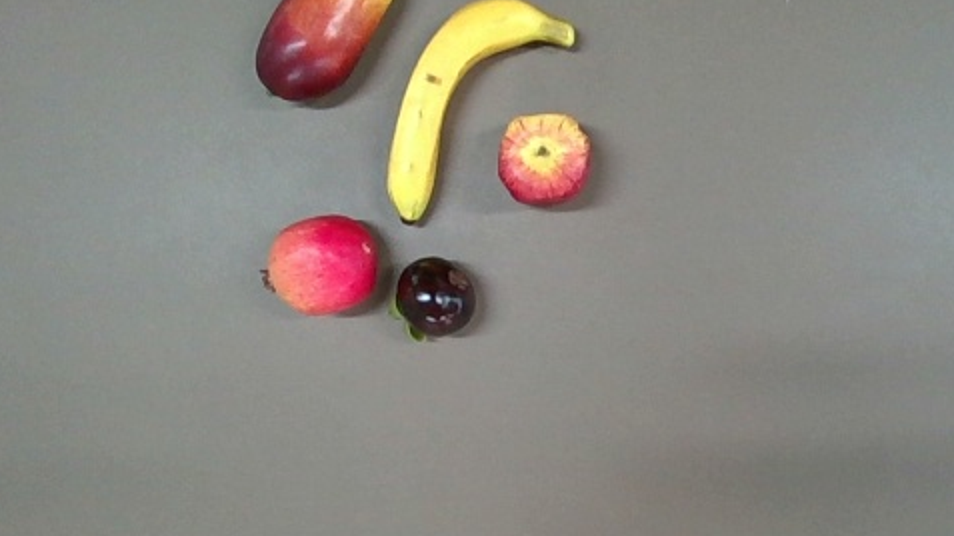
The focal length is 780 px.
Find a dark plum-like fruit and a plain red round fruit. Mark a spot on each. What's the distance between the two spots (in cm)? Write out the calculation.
Dark plum-like fruit: pixel (435, 299), depth ≈ 57.5 cm
Plain red round fruit: pixel (325, 263), depth ≈ 56.2 cm
Gap across the image ≈ 8.2 cm
Depth gap = 57.5 - 56.2 = 1.3 cm
Total distance = √(gap across the image² + depth gap²) = √(8.2² + 1.3²) = 8.3 cm
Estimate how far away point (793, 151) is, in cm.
60.3
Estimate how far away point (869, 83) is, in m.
0.59
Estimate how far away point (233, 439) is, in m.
0.65
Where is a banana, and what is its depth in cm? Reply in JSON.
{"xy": [493, 25], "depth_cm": 56.5}
